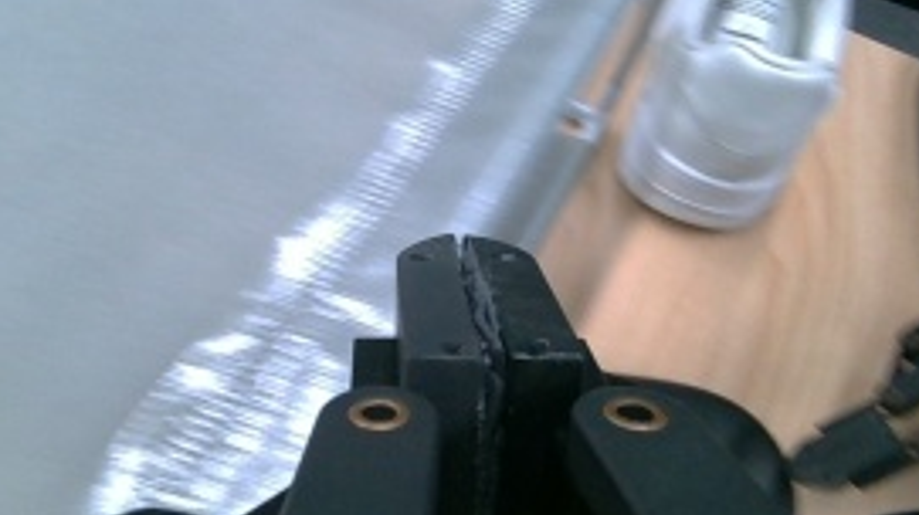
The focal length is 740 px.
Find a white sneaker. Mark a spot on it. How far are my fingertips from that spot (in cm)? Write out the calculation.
Where the fingertips would meet: pixel (449, 337), depth ≈ 11.4 cm
White sneaker: pixel (707, 93), depth ≈ 32.7 cm
Ahead = object depth - fingertip depth = 32.7 - 11.4 = 21.3 cm
Right of the fingertips ≈ 13.3 cm
Down from the fingertips ≈ -9.5 cm
Total distance = sqrt(ahead^2 + right^2 + down^2) = sqrt(21.3^2 + 13.3^2 + (-9.5)^2) = 26.8 cm
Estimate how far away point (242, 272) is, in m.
0.146
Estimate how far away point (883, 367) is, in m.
0.360
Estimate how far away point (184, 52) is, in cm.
17.2
